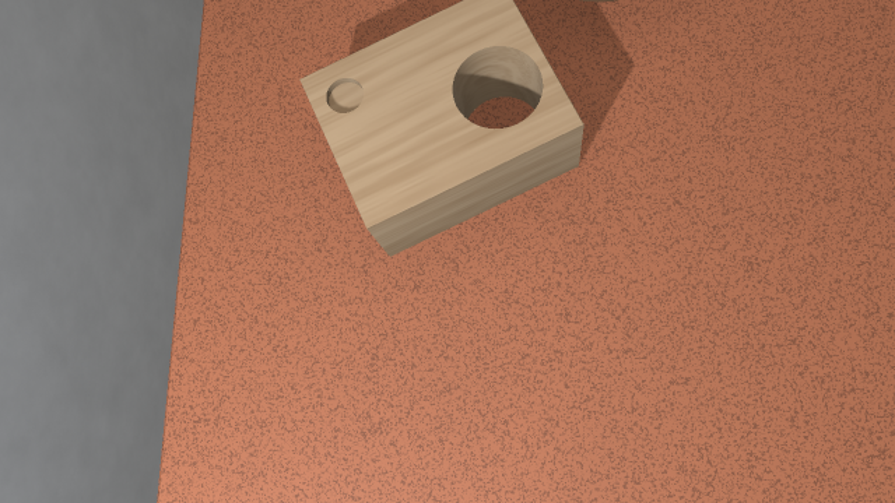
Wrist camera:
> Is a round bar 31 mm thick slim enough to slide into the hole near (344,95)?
No
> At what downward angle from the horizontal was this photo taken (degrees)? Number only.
74
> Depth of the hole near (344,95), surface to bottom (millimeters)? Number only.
5
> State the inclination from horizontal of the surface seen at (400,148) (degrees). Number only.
0
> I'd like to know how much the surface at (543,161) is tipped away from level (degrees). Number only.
90
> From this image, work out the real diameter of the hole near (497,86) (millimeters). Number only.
46
